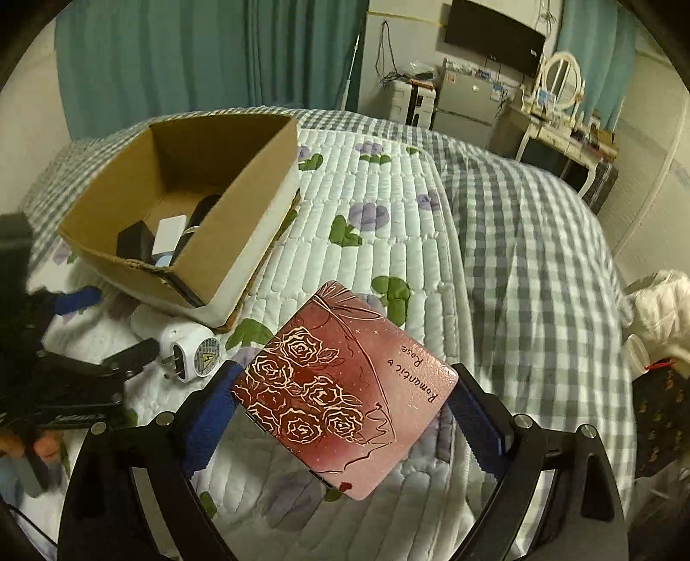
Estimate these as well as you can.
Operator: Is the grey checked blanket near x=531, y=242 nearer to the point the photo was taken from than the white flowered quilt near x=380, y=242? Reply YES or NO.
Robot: YES
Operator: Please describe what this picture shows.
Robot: A gripper holds a red item decorated with roses above a bed with a floral quilt and checked bedding, with a cardboard box nearby and a dressing table and a wall-mounted screen in the background.
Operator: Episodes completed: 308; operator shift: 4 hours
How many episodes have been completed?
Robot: A total of 308 episodes have been completed.
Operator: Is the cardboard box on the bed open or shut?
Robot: Open
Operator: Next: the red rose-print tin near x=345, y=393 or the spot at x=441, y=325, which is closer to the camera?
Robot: the red rose-print tin near x=345, y=393
